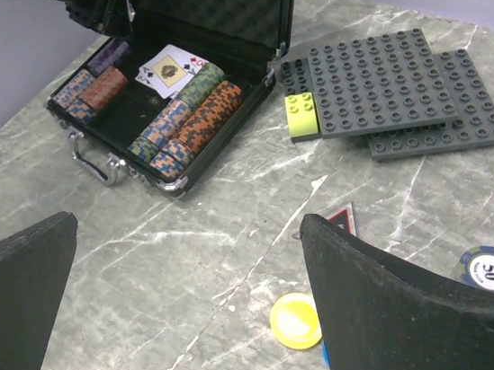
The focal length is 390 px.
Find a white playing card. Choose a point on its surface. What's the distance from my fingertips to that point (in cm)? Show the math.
Where the fingertips would meet: pixel (186, 222), depth: about 14.9 cm
White playing card: pixel (169, 71), depth: about 56.1 cm
Ahead = object depth - fingertip depth = 56.1 - 14.9 = 41.2 cm
Right of the fingertips: about -4.0 cm
Down from the fingertips: about -16.5 cm
Straight-line distance = sqrt(ahead^2 + right^2 + down^2) = sqrt(41.2^2 + (-4.0)^2 + (-16.5)^2) = 44.6 cm
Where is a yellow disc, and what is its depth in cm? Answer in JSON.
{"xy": [296, 330], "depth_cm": 35.5}
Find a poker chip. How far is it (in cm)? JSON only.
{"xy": [489, 269], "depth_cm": 28.0}
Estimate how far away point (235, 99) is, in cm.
48.2
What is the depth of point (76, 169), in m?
0.558
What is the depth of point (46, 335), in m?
0.123
